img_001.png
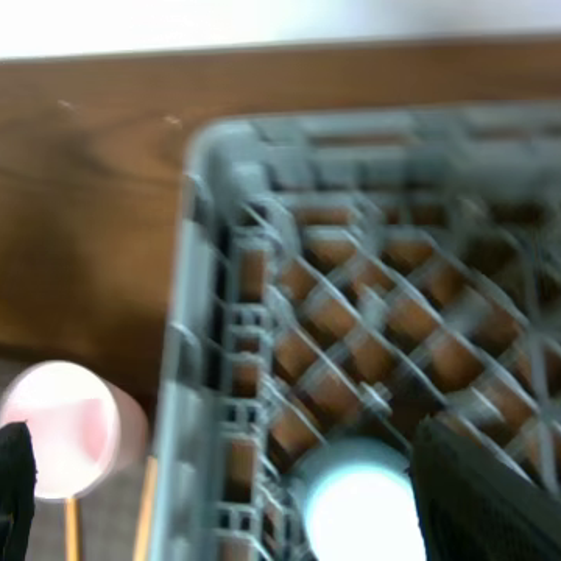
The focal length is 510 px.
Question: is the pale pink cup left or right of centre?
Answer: Left

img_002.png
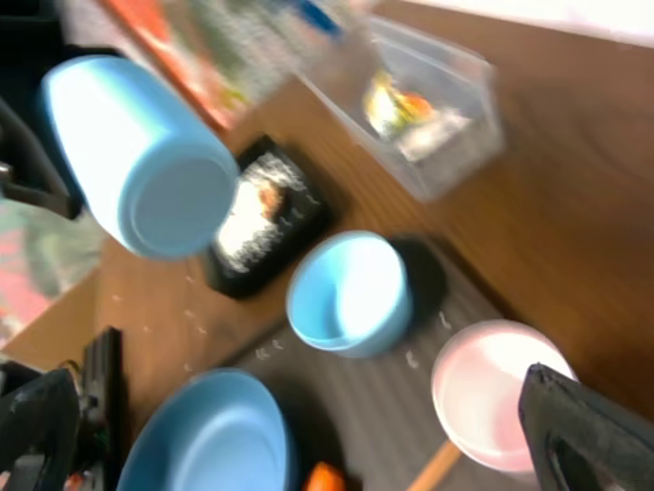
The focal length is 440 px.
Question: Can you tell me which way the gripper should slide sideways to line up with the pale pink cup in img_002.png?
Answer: Right

